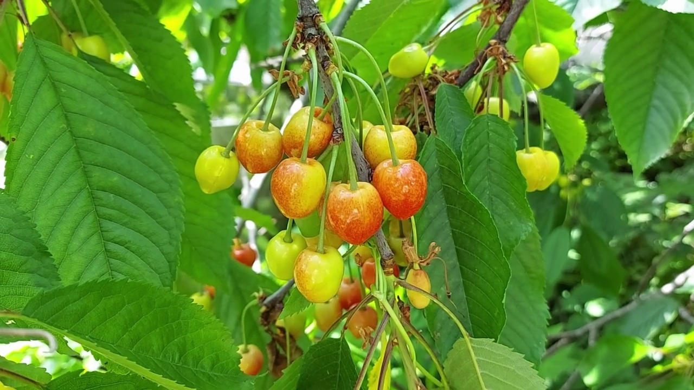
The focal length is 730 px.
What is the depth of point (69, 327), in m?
0.200
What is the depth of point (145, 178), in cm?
27.2
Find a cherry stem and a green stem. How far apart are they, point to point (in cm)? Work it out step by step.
Cherry stem: pixel (312, 103), depth ≈ 23.3 cm
Green stem: pixel (325, 201), depth ≈ 24.7 cm
Gap across the image ≈ 3.2 cm
Depth gap = 24.7 - 23.3 = 1.4 cm
Total distance = sqrt(gap across the image^2 + depth gap^2) = sqrt(3.2^2 + 1.4^2) = 3.5 cm
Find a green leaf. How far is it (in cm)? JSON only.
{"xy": [91, 172], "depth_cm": 26.1}
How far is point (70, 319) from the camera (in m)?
0.201
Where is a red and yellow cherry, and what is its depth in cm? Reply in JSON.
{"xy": [354, 212], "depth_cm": 23.5}
